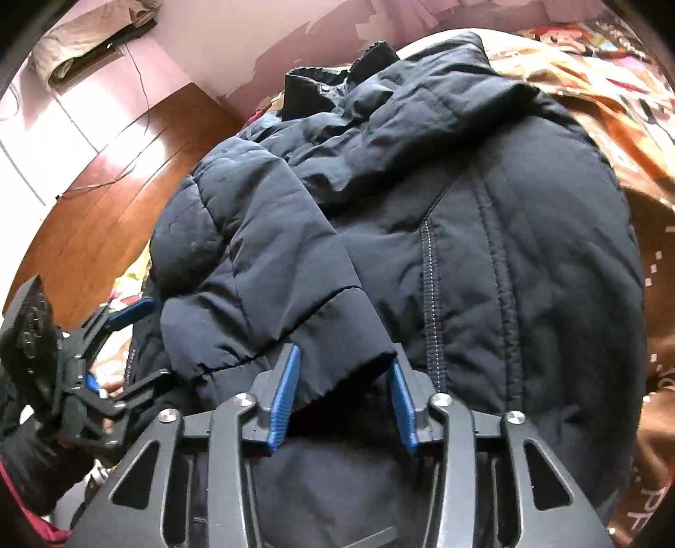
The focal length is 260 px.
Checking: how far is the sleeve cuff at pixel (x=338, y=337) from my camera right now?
roughly 10.7 centimetres
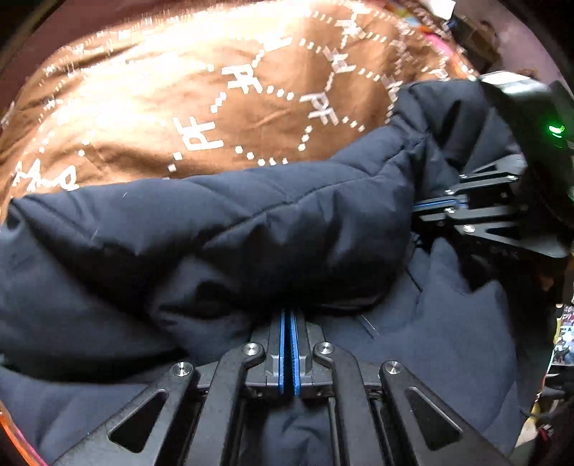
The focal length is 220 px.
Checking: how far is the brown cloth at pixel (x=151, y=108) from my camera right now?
roughly 11.0 centimetres
